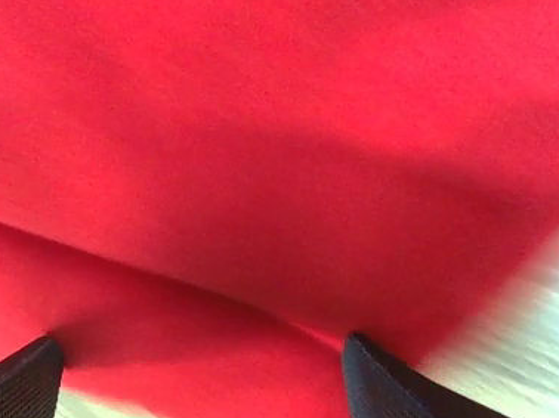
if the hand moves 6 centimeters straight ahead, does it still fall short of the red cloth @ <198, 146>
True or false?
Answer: false
